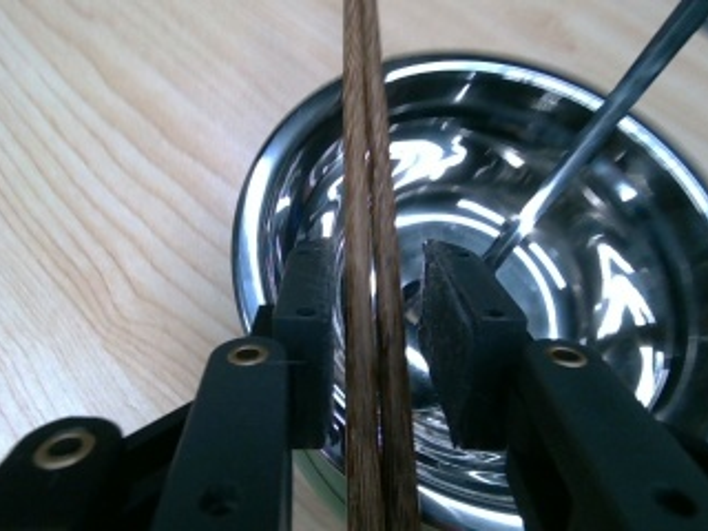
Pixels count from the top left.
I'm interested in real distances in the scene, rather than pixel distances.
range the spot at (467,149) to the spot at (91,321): 0.139 m
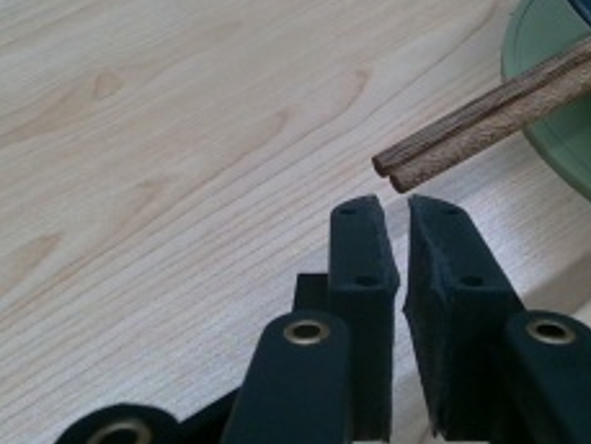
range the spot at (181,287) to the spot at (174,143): 0.058 m
